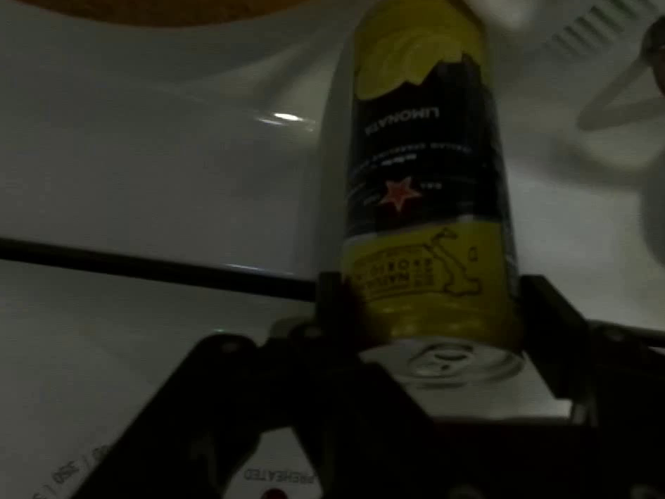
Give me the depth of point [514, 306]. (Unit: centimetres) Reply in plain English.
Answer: Seen from the camera, point [514, 306] lies at a depth of 14.5 centimetres.
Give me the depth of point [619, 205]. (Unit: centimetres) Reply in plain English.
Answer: Seen from the camera, point [619, 205] lies at a depth of 28.4 centimetres.
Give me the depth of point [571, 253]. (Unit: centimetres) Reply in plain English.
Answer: Seen from the camera, point [571, 253] lies at a depth of 27.9 centimetres.
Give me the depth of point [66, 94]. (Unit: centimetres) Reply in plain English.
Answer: Seen from the camera, point [66, 94] lies at a depth of 21.0 centimetres.
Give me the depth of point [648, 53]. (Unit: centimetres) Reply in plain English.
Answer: Seen from the camera, point [648, 53] lies at a depth of 22.2 centimetres.
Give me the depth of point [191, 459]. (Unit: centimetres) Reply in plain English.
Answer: Seen from the camera, point [191, 459] lies at a depth of 8.5 centimetres.
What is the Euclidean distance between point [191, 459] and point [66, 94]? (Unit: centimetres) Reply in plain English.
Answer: The estimated distance from point [66, 94] to point [191, 459] is 18.0 centimetres.
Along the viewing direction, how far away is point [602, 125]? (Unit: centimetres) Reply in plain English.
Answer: The camera is separated from point [602, 125] by 26.4 centimetres.
